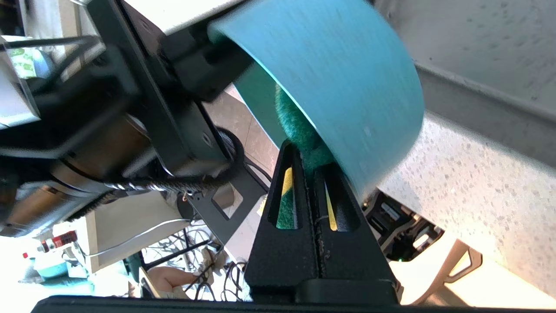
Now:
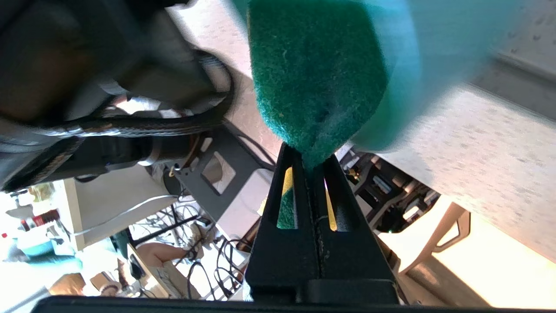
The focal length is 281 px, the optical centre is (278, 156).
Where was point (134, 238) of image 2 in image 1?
[145, 261]
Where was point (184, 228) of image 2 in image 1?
[195, 252]
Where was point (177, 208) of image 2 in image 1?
[189, 232]
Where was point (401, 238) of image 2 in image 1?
[411, 267]
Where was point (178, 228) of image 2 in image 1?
[189, 253]
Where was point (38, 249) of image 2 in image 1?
[53, 271]
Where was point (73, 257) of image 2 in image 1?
[86, 280]
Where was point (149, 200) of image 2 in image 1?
[163, 224]
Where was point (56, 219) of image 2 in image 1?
[74, 240]
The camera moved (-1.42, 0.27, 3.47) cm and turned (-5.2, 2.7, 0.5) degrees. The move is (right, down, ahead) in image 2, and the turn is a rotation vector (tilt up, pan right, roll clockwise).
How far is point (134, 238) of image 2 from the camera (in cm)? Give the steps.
In image 1: (145, 261)
Lens distortion: small
With the camera's turn undone = (145, 261) rotated by (5.2, -2.7, -0.5) degrees = (133, 236)
Disparity in y = 236 − 238 = -2 px, too small to triangulate
Depth by eye ≈ 186.5 cm
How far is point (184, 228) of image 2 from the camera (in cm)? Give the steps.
In image 1: (195, 252)
Lens distortion: small
With the camera's turn undone = (195, 252) rotated by (5.2, -2.7, -0.5) degrees = (184, 226)
Disparity in y = 226 − 228 = -2 px, too small to triangulate
Depth by eye ≈ 232.8 cm
